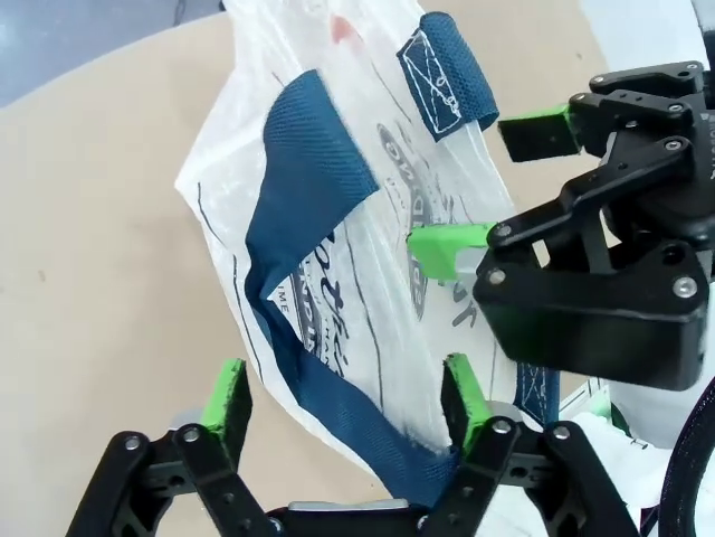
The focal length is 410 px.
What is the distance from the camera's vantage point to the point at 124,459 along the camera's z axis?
0.280ft

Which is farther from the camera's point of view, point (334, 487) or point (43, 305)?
point (334, 487)

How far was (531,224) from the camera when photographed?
0.10 m

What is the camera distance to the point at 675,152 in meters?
0.08

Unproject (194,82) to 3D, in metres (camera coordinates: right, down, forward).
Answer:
(-0.159, -0.188, 0.346)

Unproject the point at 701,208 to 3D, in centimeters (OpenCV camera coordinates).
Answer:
(8.4, -1.6, 7.2)

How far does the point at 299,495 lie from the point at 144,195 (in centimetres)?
35.1

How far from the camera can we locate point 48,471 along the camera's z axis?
0.32 meters

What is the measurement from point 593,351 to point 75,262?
1.332 ft

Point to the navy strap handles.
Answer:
[307, 168]

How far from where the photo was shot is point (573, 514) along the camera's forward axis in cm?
7.5

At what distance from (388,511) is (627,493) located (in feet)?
2.29

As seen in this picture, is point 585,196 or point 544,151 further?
point 544,151

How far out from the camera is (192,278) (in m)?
0.36

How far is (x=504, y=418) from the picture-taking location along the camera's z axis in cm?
10.3

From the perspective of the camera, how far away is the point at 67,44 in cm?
97.4

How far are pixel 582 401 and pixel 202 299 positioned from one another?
0.73m

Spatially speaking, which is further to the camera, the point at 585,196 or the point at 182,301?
the point at 182,301
